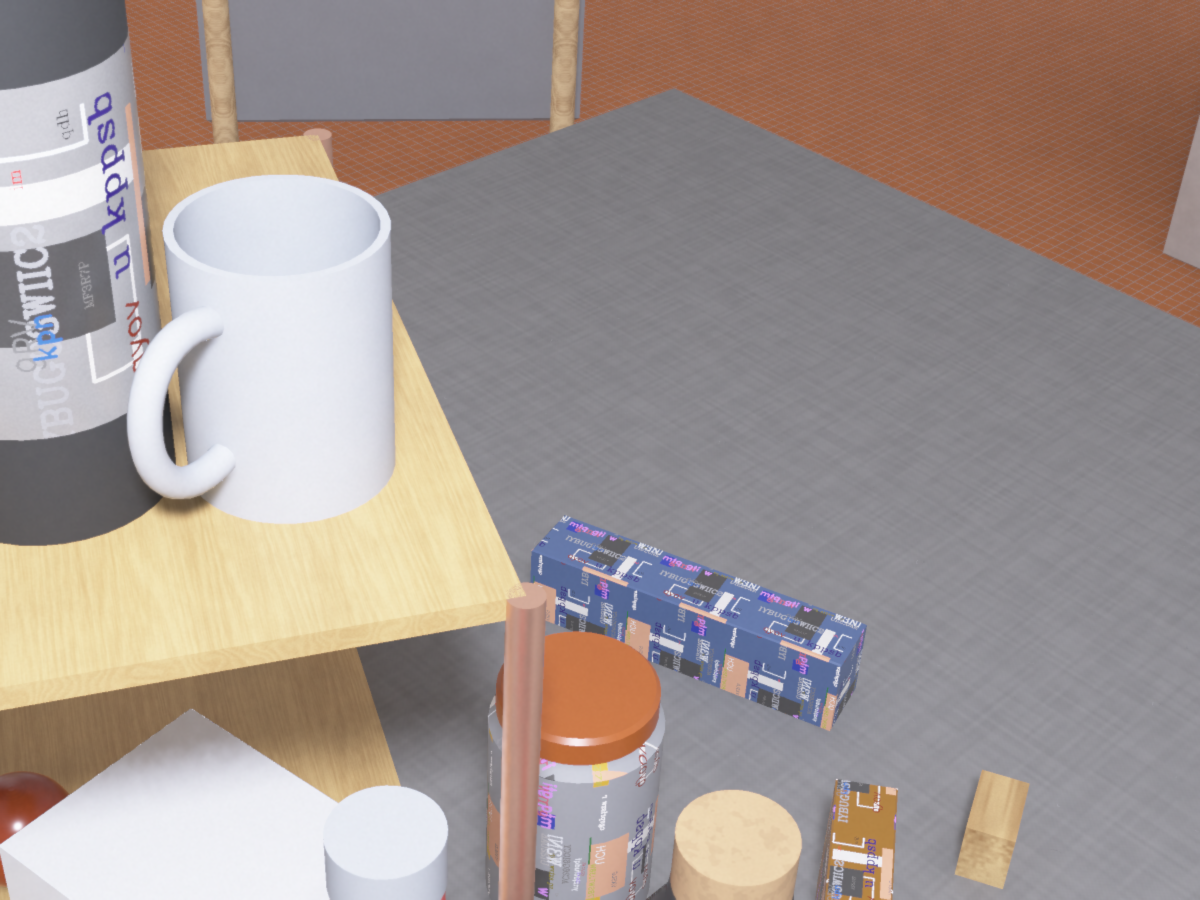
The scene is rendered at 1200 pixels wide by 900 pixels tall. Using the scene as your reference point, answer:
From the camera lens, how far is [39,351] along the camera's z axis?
19.69 inches

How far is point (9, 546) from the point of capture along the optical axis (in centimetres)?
53.8

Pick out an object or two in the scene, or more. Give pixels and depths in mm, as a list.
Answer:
- mug (273, 351): 517 mm
- block (992, 829): 795 mm

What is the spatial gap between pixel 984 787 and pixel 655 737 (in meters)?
0.185

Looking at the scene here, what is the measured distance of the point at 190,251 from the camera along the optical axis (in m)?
0.547

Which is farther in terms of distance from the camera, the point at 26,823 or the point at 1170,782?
the point at 1170,782

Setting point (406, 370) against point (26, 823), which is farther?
point (26, 823)

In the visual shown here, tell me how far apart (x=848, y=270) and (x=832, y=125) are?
2.387m

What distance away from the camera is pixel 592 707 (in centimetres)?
71.3

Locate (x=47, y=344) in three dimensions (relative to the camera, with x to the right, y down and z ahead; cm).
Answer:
(-15.8, -3.0, 50.0)

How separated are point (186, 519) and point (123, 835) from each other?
0.225 m

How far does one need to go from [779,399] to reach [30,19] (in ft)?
2.425

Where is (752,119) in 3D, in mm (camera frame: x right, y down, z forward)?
(314, -680, 3592)

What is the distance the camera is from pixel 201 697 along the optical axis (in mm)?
872

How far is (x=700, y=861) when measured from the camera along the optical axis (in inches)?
15.99

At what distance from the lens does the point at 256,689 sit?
0.879 m

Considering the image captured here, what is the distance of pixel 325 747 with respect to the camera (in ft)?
2.783

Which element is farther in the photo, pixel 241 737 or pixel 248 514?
pixel 241 737
